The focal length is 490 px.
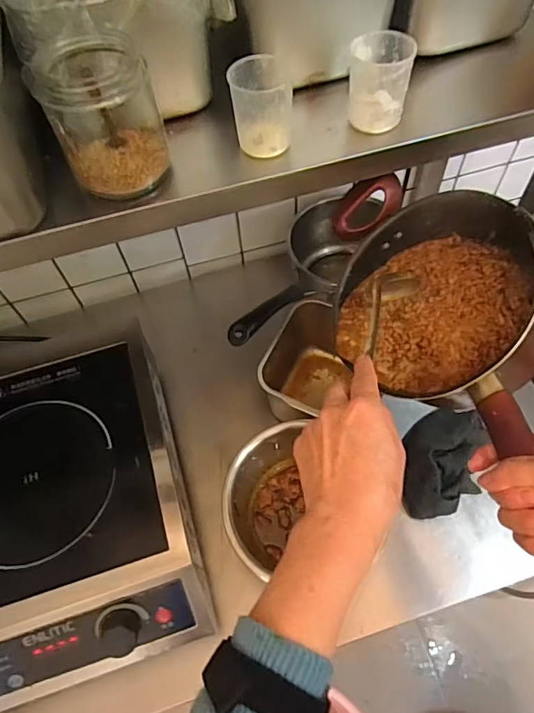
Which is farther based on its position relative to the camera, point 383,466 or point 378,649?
point 378,649

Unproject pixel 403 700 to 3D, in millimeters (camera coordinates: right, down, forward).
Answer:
(320, 804, 1135)

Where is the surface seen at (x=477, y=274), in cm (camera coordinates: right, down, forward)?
(22.3, -8.7, 51.5)

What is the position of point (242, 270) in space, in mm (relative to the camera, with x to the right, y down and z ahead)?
(-44, -158, 892)

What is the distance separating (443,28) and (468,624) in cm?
125.0

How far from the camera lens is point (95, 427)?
0.604 m

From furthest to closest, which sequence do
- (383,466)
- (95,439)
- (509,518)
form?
(95,439), (509,518), (383,466)

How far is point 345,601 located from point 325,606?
13 mm

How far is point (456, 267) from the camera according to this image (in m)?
0.533

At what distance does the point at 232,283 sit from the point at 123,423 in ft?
1.230

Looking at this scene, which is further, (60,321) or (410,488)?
(60,321)

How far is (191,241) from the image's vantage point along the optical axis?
0.805 m

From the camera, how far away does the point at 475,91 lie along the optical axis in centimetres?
53.6

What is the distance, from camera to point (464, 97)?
536 millimetres

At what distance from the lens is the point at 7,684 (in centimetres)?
50.9

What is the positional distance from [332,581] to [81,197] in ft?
1.246

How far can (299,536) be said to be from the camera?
0.322 meters

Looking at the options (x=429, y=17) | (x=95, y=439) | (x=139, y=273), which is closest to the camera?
(x=429, y=17)

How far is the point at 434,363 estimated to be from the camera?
0.507 meters

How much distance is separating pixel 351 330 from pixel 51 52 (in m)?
0.367

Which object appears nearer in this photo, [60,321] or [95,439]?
[95,439]

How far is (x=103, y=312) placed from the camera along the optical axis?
88.3cm
